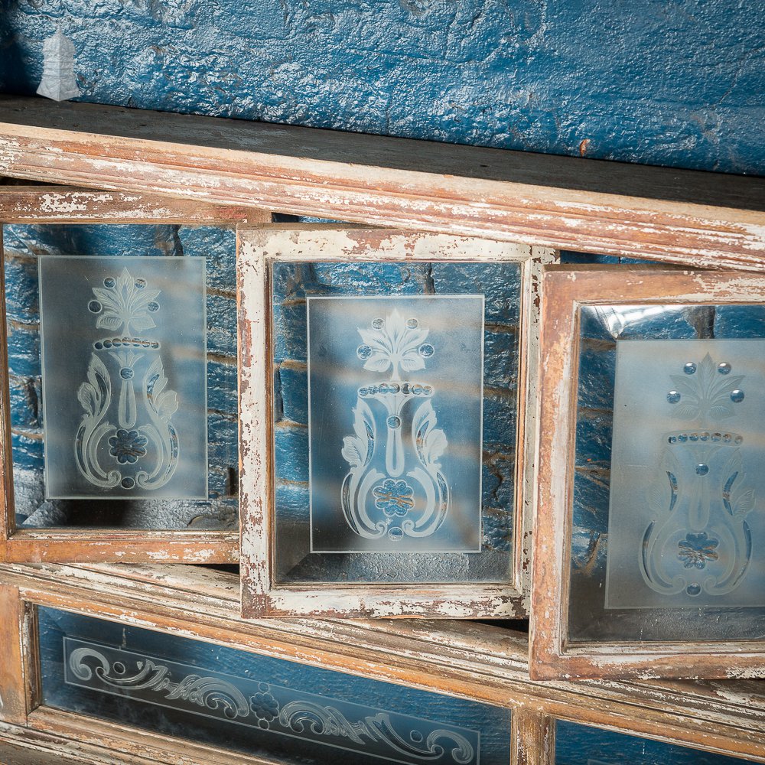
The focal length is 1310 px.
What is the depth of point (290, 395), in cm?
129.6
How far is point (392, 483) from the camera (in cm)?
132.1
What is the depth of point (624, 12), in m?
1.20
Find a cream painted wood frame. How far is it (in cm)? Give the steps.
Pixel: (262, 426)
Edges: (351, 227), (382, 616)
Size in the image = sqrt((382 - 351)**2 + (616 - 227)**2) = 390 px
True size ~ 38.1 cm
Depth = focal length * true size / size in the image = 1310 * 38.1 / 390 = 128.0 cm
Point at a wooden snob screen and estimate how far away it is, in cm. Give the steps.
Pixel: (385, 421)
Edges: (379, 232), (389, 614)
Size in the image = sqrt((389 - 379)**2 + (614 - 232)**2) = 382 px
True size ~ 37.8 cm
Depth = focal length * true size / size in the image = 1310 * 37.8 / 382 = 129.6 cm
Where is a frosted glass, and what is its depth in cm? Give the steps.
Pixel: (394, 424)
Edges: (394, 550), (396, 297)
Size in the image = sqrt((396 - 394)**2 + (550 - 297)**2) = 253 px
True size ~ 25.1 cm
Depth = focal length * true size / size in the image = 1310 * 25.1 / 253 = 130.0 cm
